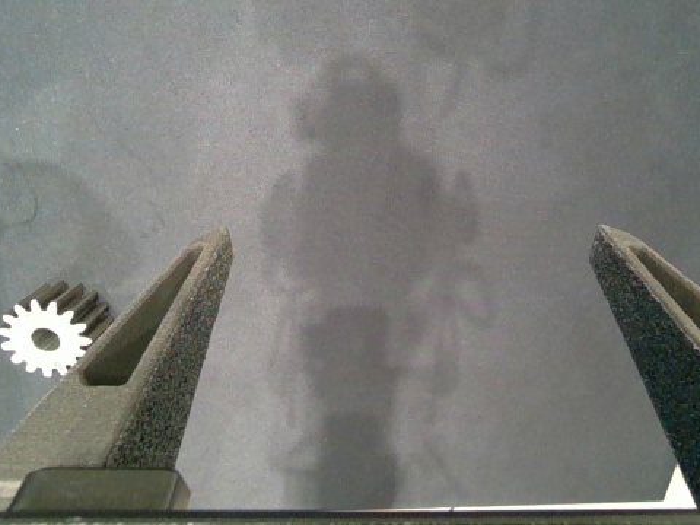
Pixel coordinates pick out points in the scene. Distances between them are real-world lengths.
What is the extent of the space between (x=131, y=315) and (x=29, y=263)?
0.255m

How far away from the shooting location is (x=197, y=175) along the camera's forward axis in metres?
0.281

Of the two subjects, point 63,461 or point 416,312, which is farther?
point 416,312

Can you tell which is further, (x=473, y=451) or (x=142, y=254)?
(x=473, y=451)

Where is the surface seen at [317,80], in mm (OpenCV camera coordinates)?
(-18, -102, 266)

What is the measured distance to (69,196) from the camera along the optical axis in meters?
0.282

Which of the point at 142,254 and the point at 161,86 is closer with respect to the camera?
the point at 161,86

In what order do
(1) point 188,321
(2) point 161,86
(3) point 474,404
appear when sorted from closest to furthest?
(1) point 188,321 < (2) point 161,86 < (3) point 474,404

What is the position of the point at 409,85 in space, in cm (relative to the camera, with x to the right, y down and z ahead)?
(3.4, -10.1, 26.8)

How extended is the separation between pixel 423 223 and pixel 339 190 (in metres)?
0.057

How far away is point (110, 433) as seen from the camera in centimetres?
6.9

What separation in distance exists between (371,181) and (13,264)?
224 mm

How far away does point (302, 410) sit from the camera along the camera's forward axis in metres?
0.339

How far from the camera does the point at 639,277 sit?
3.91 inches

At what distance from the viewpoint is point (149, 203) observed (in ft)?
0.935

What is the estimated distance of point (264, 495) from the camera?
363 millimetres

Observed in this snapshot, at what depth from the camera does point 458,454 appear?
1.173 feet

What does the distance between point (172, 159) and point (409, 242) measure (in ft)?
0.489

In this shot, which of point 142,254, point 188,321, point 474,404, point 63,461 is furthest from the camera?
point 474,404

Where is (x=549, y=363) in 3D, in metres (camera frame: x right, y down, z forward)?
(0.143, 0.073, 0.333)

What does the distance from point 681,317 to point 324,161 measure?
0.220 m

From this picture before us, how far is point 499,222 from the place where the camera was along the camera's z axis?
0.973 ft
